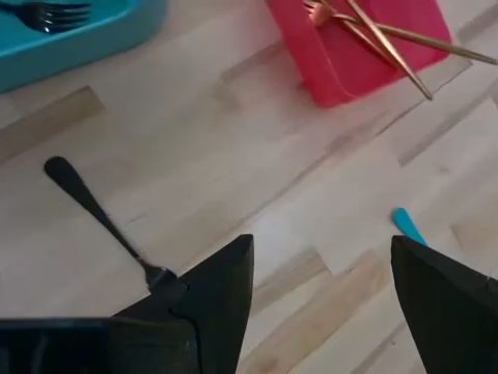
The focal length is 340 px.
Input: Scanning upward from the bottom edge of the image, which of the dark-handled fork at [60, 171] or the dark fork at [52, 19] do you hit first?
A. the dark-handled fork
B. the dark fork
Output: A
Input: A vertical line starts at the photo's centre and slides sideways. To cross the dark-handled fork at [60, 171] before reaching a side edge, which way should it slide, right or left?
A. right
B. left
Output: B
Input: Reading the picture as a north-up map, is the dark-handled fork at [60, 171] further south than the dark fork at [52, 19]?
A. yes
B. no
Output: A
